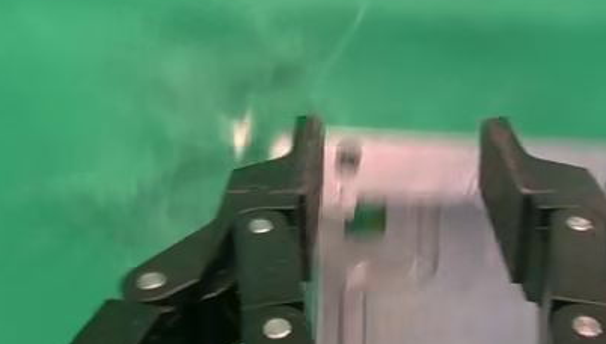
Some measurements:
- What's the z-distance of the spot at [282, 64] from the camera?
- 24.0 cm
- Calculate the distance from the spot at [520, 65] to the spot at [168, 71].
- 13.2 cm
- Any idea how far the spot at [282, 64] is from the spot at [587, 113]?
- 11.9 cm
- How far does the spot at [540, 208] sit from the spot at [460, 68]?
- 13.6 cm
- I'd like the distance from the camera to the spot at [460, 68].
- 24.4 cm
